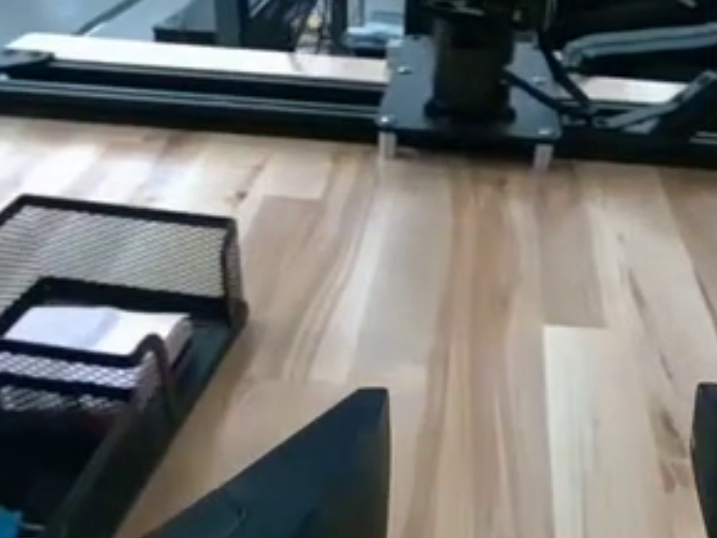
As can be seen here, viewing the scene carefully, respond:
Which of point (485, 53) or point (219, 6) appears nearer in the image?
point (485, 53)

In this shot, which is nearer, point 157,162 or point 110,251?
point 110,251

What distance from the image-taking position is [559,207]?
1.616ft

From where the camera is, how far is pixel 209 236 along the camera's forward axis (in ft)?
1.242

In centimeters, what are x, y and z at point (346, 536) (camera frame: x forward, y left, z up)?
(8.0, 0.1, -2.6)

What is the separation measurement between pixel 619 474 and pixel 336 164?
0.307m

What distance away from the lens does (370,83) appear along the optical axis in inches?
24.54

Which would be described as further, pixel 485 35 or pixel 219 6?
pixel 219 6

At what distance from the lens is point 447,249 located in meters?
0.452

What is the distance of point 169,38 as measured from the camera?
2084 millimetres

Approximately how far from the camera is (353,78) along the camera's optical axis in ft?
2.224

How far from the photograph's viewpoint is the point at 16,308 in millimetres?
398

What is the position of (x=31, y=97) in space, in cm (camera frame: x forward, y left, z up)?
(60.4, 22.5, 11.9)

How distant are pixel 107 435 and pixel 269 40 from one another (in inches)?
67.26

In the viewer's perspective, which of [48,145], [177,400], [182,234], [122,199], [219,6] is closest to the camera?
[177,400]

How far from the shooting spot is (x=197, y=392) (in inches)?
13.76

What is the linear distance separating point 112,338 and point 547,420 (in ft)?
0.620

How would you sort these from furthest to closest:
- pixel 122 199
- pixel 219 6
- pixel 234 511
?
1. pixel 219 6
2. pixel 122 199
3. pixel 234 511

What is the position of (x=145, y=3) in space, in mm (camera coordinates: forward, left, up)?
(3813, 938, 1191)

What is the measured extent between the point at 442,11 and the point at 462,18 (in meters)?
0.014

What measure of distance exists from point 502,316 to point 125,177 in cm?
26.5

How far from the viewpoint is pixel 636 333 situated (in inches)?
15.03

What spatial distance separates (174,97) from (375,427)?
0.539 metres
